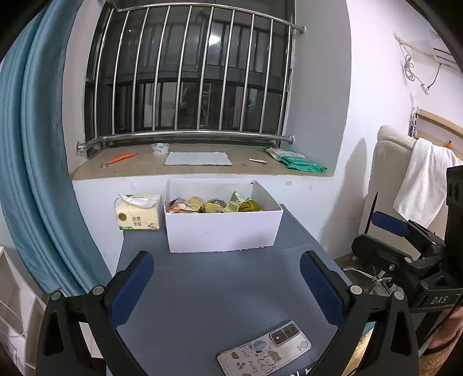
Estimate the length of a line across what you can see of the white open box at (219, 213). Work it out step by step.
True size: about 27.4 cm
Endpoints: (165, 215), (282, 212)
Size in pixels = sqrt((282 - 165)^2 + (215 - 212)^2) = 117 px
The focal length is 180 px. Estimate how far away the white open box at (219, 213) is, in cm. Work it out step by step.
Depth = focal length * true size / size in pixels = 180 * 27.4 / 117 = 42.2 cm
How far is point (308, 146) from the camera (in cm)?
93.1
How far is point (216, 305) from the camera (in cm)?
30.6
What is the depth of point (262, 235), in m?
0.450
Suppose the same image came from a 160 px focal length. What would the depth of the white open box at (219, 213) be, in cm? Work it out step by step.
Depth = focal length * true size / size in pixels = 160 * 27.4 / 117 = 37.5 cm
